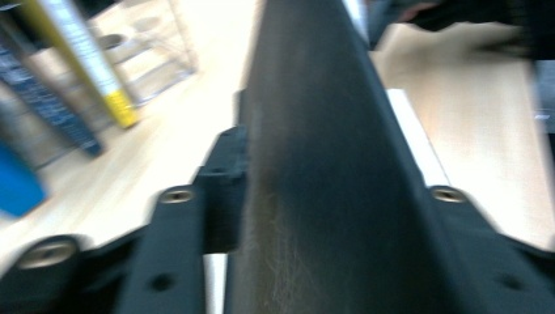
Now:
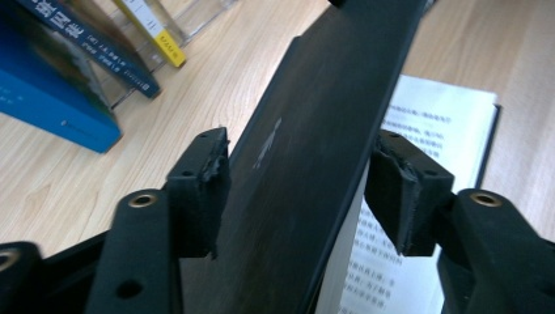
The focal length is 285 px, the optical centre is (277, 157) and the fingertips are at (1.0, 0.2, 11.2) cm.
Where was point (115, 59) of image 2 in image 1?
[59, 112]
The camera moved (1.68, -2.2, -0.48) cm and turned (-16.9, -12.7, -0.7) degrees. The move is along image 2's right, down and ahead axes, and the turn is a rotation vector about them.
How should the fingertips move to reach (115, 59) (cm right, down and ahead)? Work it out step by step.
Same point in image 1: (59, 112)
Lens distortion: small
Without the rotation = (59, 112) rotated by (16.9, 12.7, 0.7) degrees = (133, 29)
Parallax in y = 29 - 59 = -30 px
Pixels from centre = 29 - 157 = -128 px
Depth = (focal length * move down - pixels from centre * move ahead) / parallax = (285 * (-2.2) - (-128) * (-0.48)) / (-30) = (-627 - 61.44) / (-30) = -688.44 / (-30) = 22.9 cm
Right of the camera: about -13.1 cm
Down from the camera: about -8.0 cm
From the fingertips = (right, down, depth) - fingertips = (-13.1, -8.0, 22.9) - (1.0, 0.2, 11.2) = (-14.1, -8.2, 11.7) cm
Between the fingers? no
